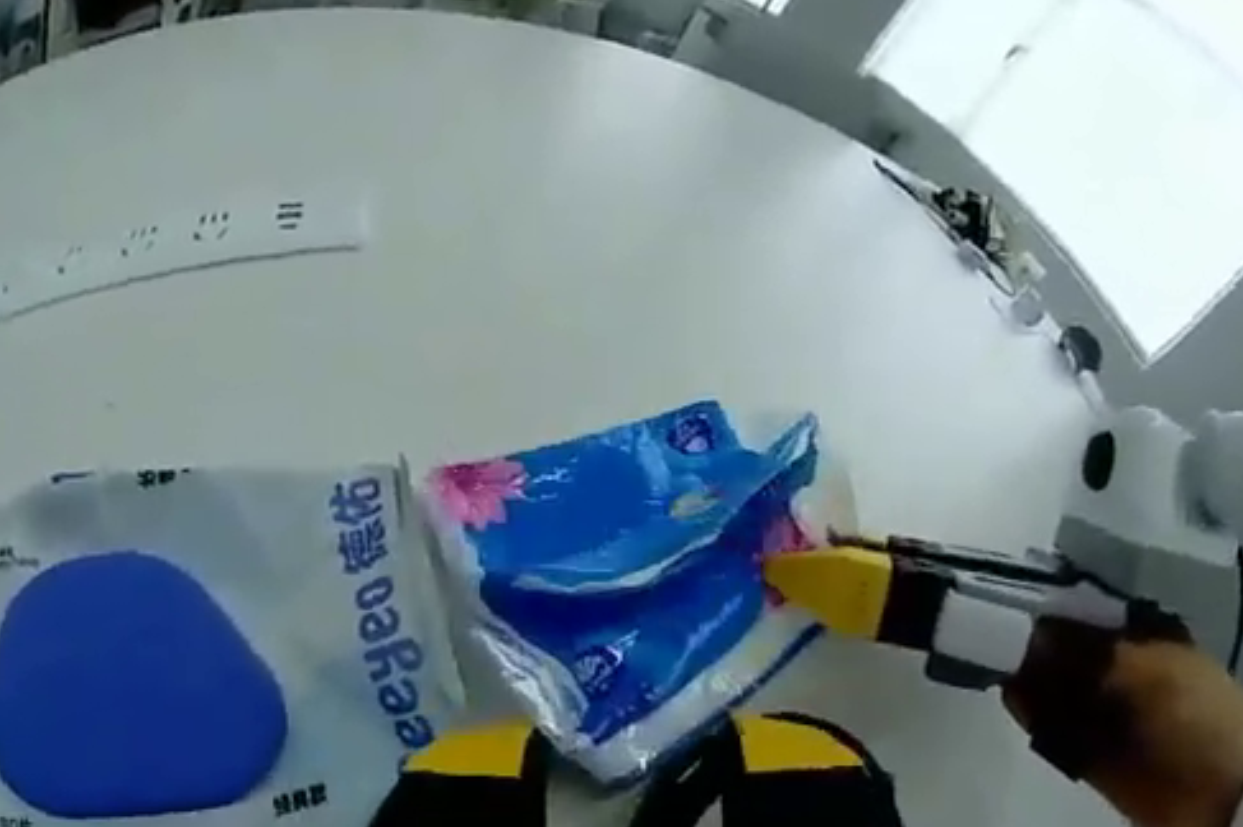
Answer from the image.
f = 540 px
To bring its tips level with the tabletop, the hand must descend 3.8 centimeters.
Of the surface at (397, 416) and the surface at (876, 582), the surface at (397, 416) is lower.
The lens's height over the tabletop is 15.9 centimeters.
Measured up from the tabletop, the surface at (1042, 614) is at 8.6 centimeters.
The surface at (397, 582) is 2.1 centimeters above the tabletop.
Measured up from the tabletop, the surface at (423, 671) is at 2.1 centimeters.
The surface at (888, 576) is 5.0 centimeters above the tabletop.
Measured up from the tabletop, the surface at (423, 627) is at 2.3 centimeters.
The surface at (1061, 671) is 8.4 centimeters above the tabletop.
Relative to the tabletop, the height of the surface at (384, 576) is 1.9 centimeters.
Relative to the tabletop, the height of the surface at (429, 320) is 0.0 centimeters.
